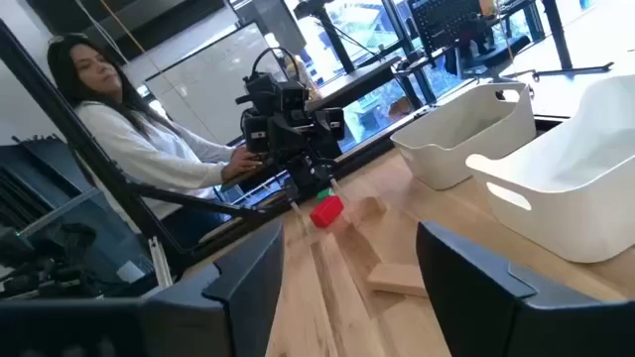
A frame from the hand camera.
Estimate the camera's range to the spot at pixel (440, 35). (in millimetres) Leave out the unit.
2400
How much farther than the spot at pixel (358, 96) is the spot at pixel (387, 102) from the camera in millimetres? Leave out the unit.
1965
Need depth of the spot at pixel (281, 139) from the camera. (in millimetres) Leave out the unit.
571
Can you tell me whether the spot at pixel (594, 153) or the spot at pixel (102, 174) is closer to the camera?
spot at pixel (594, 153)
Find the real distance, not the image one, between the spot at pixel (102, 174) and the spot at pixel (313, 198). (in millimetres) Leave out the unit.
452
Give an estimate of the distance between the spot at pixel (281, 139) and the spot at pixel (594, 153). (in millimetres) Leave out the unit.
444
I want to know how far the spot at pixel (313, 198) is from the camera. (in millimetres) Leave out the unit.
744
